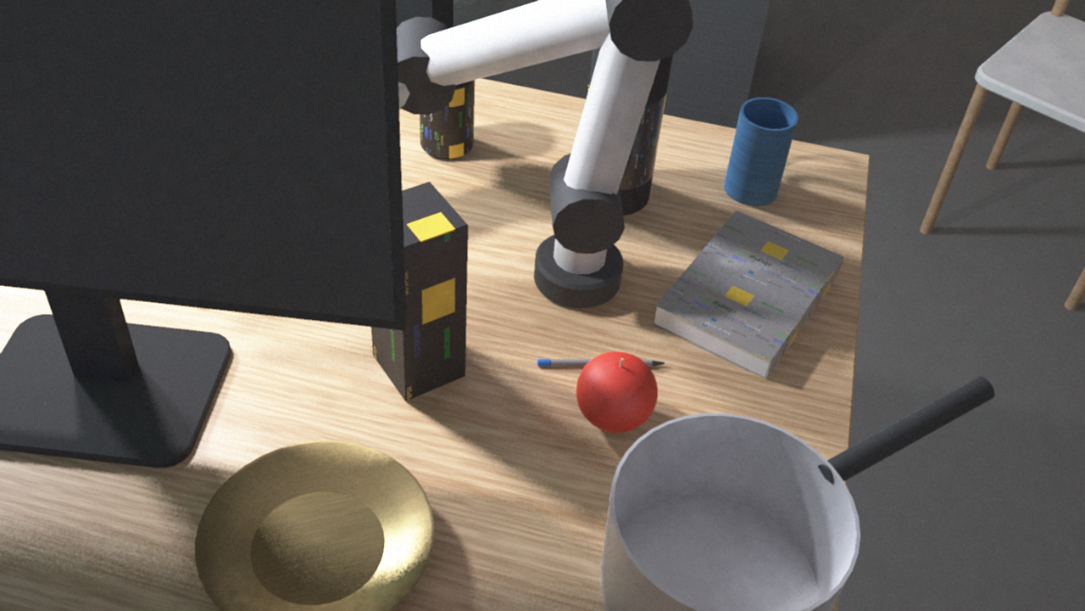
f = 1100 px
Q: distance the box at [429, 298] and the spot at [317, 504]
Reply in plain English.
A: Looks like 21.1 cm.
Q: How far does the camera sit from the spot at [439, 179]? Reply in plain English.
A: About 134.6 cm from the camera.
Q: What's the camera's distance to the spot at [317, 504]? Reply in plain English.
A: Close to 99.4 cm.
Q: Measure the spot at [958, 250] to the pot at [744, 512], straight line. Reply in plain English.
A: 192.8 cm
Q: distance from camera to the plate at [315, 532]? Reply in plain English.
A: I'd estimate 97.3 cm.
